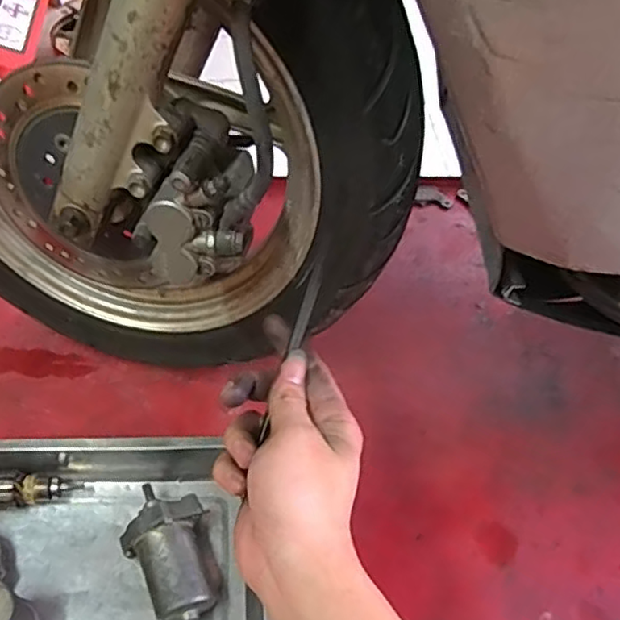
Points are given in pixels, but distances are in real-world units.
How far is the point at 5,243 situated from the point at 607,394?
615mm

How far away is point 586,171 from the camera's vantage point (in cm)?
27.9

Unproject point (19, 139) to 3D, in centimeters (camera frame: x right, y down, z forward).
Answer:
(-21.3, -12.3, 44.5)

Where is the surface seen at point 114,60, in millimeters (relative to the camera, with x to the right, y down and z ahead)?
(-108, -135, 345)

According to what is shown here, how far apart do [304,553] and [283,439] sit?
57mm

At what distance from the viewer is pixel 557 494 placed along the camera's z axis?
0.593 metres

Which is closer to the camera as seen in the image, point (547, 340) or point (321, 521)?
point (321, 521)

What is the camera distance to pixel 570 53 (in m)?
0.235

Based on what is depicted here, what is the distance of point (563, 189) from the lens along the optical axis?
291 mm

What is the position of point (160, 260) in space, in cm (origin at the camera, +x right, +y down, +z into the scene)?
(-10.4, -3.4, 42.5)

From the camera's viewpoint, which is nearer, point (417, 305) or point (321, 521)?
point (321, 521)

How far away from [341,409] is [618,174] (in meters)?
0.173

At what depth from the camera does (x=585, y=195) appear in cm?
29.1

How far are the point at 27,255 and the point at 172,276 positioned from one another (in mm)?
214

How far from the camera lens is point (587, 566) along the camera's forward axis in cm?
55.5

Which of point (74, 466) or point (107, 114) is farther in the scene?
point (74, 466)

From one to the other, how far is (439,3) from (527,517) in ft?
1.562

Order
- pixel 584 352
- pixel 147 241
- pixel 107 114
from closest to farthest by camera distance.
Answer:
1. pixel 107 114
2. pixel 147 241
3. pixel 584 352

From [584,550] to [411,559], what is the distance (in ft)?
0.508

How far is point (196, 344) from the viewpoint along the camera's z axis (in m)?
0.592

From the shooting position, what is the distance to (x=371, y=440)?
607mm

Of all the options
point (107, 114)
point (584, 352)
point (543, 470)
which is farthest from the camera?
point (584, 352)

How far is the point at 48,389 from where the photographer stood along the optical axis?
0.612 metres
